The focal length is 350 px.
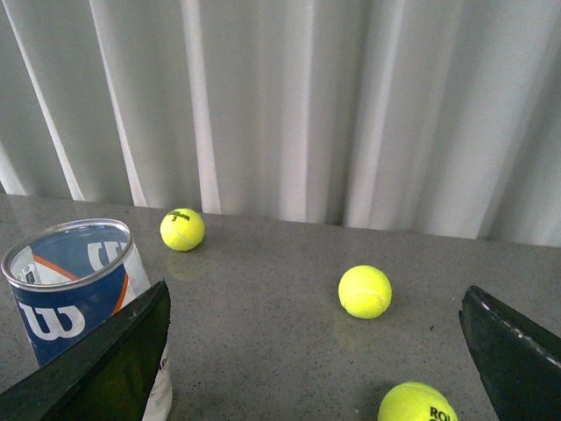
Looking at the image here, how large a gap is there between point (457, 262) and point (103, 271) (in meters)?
0.539

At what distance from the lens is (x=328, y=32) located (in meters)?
0.500

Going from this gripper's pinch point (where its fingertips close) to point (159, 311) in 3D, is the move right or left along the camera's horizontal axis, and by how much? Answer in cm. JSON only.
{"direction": "left", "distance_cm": 4.0}

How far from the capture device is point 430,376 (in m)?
0.387

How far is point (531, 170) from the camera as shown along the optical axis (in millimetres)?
587

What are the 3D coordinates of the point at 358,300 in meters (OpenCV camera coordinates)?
(0.095, 0.104, 0.424)

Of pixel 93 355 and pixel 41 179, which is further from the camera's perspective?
pixel 41 179

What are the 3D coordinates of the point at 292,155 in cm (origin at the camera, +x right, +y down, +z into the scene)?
(2.0, -10.4, 61.5)

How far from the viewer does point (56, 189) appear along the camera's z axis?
746mm

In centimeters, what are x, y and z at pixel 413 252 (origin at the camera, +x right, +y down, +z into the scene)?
(22.6, 6.4, 59.4)

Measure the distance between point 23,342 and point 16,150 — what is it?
1.464 ft

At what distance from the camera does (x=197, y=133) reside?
60.4 cm

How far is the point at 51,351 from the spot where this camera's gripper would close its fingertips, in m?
0.200

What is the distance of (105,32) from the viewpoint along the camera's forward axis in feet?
1.702

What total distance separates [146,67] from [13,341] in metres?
0.439

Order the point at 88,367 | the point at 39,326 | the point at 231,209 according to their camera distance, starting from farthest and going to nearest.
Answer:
the point at 231,209
the point at 39,326
the point at 88,367

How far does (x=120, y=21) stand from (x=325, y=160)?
15.24 inches

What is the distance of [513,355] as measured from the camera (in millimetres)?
79

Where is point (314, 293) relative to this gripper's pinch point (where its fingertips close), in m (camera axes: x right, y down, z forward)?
(0.040, 0.090, 0.401)

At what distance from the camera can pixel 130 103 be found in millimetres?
587

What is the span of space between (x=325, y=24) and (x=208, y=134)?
253 mm

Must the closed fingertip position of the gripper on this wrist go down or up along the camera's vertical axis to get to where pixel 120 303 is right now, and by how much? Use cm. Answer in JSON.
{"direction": "down", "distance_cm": 3.5}

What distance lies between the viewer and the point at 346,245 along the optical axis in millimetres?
612

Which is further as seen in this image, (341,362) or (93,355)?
(341,362)

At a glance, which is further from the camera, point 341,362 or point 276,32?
point 276,32

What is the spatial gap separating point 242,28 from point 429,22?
269 millimetres

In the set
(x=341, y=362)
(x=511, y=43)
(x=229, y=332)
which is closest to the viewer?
(x=341, y=362)
